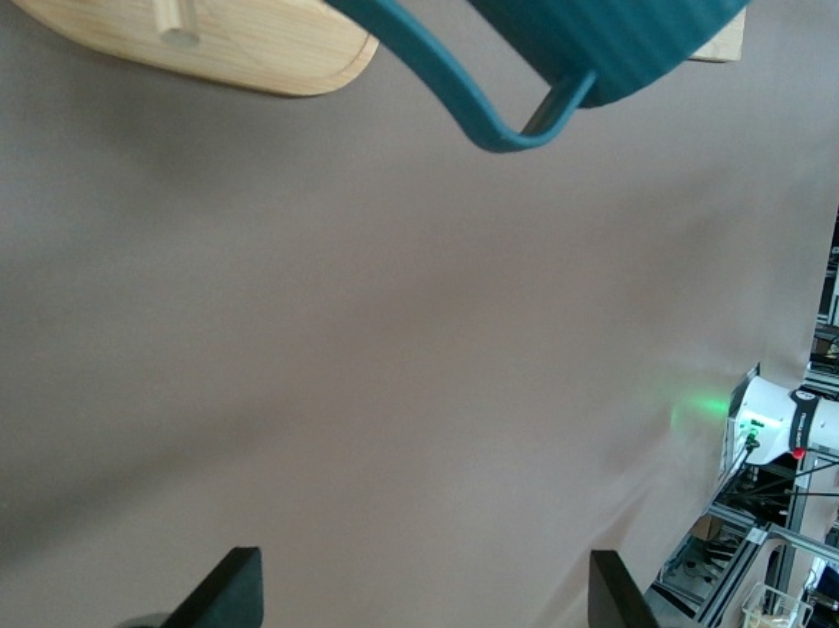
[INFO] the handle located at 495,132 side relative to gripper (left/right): Right
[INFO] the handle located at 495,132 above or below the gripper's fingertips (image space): Above
